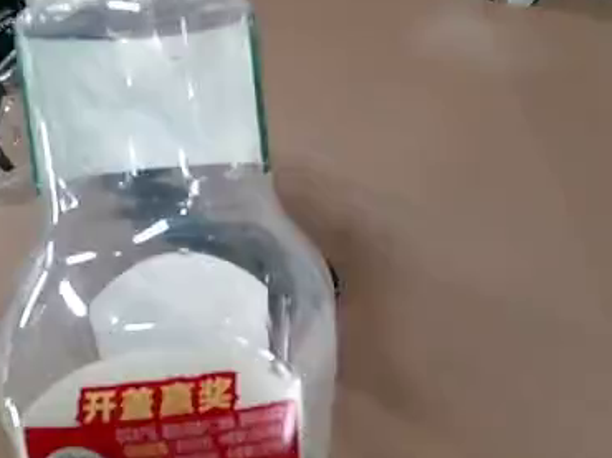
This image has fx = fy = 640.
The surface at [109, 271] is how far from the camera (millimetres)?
92mm
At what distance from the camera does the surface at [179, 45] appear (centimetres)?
9.6cm
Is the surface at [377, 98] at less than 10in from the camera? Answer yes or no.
no
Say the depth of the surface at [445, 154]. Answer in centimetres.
64.6cm
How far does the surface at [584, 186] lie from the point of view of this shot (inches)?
22.8in
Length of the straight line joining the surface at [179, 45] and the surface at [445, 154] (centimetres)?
57.3cm
